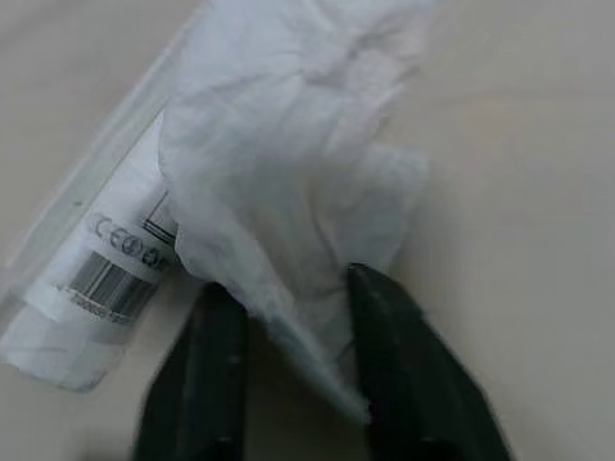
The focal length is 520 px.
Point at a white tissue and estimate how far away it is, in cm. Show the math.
Pixel: (302, 49)
Edges: (165, 114), (422, 177)
Span in the image = √((422 - 165)² + (177 - 114)²) = 265 px
Real span ≈ 5.2 cm
Depth = focal length · real span / span in the image = 520 · 5.2 / 265 = 10.2 cm
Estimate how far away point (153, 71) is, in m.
0.123
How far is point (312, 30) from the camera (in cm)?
10.1
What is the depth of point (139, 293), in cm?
10.3
